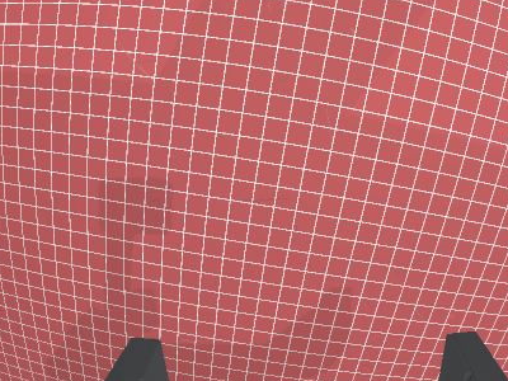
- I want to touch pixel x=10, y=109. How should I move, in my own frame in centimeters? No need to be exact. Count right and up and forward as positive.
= [-16, 9, 10]
